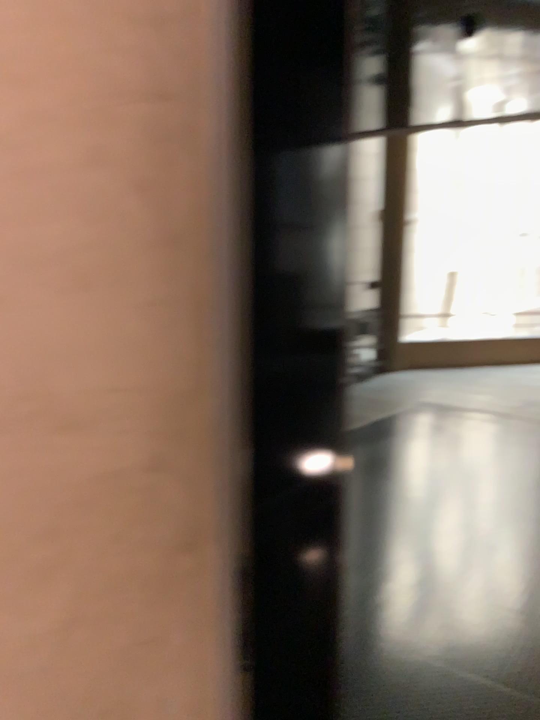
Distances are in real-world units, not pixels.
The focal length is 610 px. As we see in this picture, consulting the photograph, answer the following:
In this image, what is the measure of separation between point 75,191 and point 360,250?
551mm

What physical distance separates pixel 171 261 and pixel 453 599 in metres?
2.71

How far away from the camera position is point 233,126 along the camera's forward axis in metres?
0.73

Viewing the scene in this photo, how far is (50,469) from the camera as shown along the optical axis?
655mm

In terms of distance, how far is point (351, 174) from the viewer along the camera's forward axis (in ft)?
3.31

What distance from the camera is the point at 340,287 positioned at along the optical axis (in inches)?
40.5

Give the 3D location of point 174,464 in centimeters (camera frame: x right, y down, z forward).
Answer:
(-12, 13, 76)

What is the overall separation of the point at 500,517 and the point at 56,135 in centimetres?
379

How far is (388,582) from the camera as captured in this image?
121 inches

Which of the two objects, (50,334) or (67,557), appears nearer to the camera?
(50,334)

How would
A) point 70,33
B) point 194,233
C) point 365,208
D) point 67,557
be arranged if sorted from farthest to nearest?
1. point 365,208
2. point 194,233
3. point 67,557
4. point 70,33

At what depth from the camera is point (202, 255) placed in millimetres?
745

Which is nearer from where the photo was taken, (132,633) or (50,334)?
(50,334)

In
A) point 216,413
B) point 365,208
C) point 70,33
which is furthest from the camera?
point 365,208

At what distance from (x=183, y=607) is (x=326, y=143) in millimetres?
724

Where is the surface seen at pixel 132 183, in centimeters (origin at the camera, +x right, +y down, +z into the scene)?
(-15, -19, 67)

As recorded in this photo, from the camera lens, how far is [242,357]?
786 mm

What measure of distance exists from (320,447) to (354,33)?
2.21ft

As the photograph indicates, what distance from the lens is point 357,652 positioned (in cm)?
247

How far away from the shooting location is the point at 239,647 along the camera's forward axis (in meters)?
0.87

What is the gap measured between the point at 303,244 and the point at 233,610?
0.56 metres

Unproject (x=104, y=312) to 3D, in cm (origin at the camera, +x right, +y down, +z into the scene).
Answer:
(-18, -5, 67)
